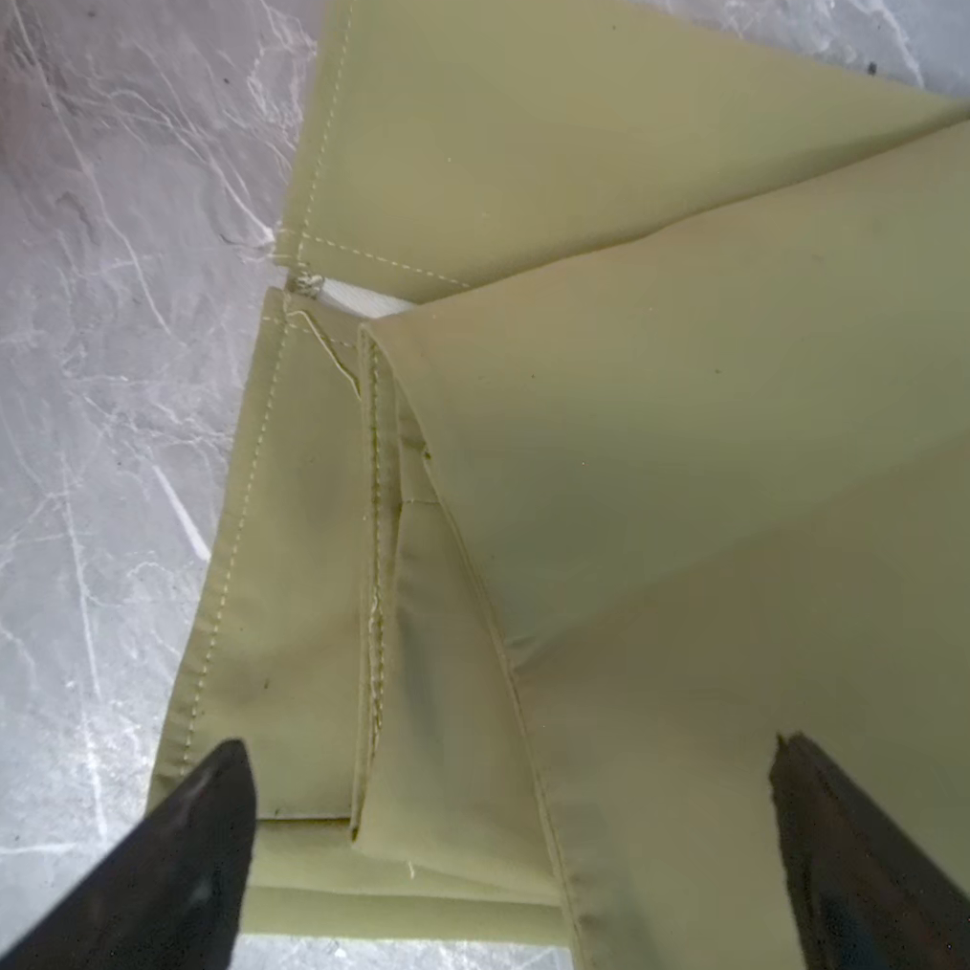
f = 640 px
Input: How far should the hand move laterally to line up with the cloth located at column 679, row 499 (centimeters)? Number only. Count right as positive.
Output: 3.9
Input: Robot self-check: advance 10 cm in gripper direction; still short of the cloth located at column 679, row 499?
Output: Nope
